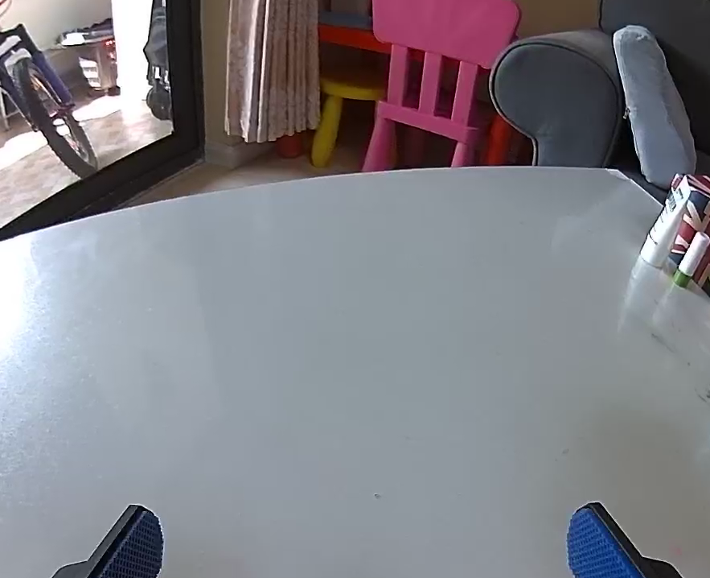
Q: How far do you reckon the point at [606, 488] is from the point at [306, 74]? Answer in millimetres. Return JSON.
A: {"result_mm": 1350}
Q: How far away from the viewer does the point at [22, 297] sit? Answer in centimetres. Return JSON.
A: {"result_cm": 38.7}
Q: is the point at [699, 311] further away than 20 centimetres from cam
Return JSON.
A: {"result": true}
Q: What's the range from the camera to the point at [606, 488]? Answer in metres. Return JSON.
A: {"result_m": 0.280}
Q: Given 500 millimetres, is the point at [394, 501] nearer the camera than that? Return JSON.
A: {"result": true}
